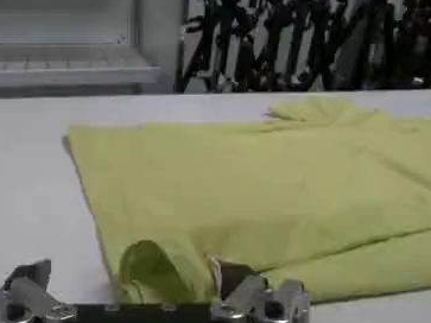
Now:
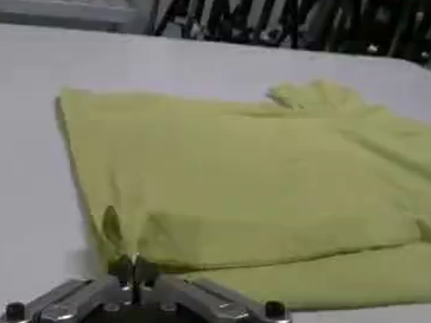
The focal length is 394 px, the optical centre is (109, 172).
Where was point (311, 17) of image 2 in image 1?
[340, 55]
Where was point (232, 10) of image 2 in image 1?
[256, 57]
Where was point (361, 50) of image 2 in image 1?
[404, 84]
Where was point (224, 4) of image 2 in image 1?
[250, 52]
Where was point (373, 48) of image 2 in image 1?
[418, 79]
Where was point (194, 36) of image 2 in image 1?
[221, 88]
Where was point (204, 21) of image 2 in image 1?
[230, 72]
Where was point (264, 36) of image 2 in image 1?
[294, 80]
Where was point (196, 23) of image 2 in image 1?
[221, 74]
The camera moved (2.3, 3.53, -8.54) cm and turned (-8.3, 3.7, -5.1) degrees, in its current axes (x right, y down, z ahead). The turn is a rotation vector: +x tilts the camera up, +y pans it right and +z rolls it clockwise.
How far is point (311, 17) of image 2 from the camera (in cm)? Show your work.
Match in image 1: (340, 55)
Lens distortion: small
Without the rotation = (340, 55) rotated by (8.3, -3.7, 5.1) degrees = (330, 16)
Disparity in x = 330 - 311 = 19 px
Pixels from centre = 330 - 109 = 221 px
Depth = (focal length × move right - pixels from centre × move ahead) / disparity = (394 × 2.3 - 221 × (-8.54)) / 19 = (906.2 - (-1887.34)) / 19 = 2793.54 / 19 = 147.0 cm
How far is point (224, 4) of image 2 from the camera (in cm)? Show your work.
Match in image 1: (250, 52)
Lens distortion: small
Without the rotation = (250, 52) rotated by (8.3, -3.7, 5.1) degrees = (242, 3)
Disparity in x = 242 - 224 = 18 px
Pixels from centre = 242 - 109 = 133 px
Depth = (focal length × move right - pixels from centre × move ahead) / disparity = (394 × 2.3 - 133 × (-8.54)) / 18 = (906.2 - (-1135.82)) / 18 = 2042.02 / 18 = 113.4 cm
